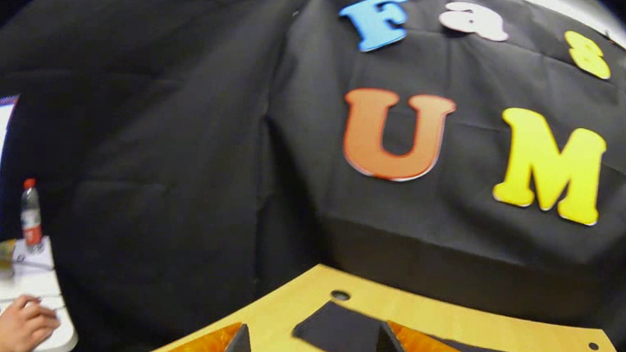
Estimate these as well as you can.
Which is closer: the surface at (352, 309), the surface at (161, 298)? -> The surface at (352, 309).
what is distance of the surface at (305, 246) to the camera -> Approx. 0.908m.
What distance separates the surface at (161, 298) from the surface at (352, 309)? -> Approx. 0.647m.
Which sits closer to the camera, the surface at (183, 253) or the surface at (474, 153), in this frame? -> The surface at (474, 153).
